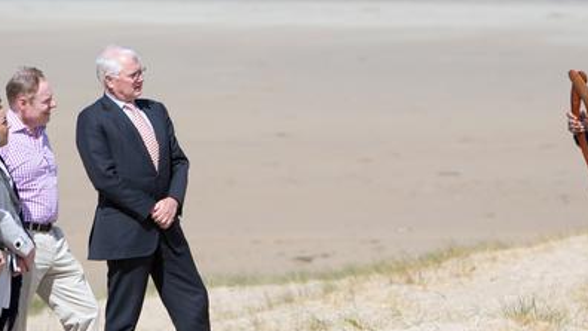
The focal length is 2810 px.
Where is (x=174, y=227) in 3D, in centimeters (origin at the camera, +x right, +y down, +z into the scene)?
(-55, 29, 1284)

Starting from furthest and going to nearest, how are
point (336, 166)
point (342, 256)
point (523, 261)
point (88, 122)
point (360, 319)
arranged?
1. point (336, 166)
2. point (342, 256)
3. point (523, 261)
4. point (360, 319)
5. point (88, 122)

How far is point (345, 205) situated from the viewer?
2911 cm

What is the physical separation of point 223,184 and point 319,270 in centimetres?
698

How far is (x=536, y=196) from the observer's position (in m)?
29.6

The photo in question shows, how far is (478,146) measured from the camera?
3477cm

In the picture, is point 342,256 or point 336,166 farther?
point 336,166

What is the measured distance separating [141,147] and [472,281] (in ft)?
25.1

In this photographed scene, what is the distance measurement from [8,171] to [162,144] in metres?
0.85

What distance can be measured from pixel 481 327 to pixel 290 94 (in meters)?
27.3

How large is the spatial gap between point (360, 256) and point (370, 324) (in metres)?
8.47

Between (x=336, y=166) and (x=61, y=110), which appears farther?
(x=61, y=110)

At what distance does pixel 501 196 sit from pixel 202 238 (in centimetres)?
429

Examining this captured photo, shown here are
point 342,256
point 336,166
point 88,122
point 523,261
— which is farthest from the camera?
point 336,166

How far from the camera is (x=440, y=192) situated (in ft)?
99.1

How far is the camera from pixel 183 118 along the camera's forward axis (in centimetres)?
3806

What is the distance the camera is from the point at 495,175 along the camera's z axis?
31.7 metres

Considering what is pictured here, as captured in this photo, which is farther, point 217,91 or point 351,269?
point 217,91

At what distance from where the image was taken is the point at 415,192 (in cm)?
3029

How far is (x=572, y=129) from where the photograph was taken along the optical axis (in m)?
12.7

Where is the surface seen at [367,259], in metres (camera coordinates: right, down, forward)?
(0.65, 0.83, 24.97)

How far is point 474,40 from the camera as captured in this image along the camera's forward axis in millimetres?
56410

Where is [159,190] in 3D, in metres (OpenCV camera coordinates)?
(-0.61, 0.11, 12.73)
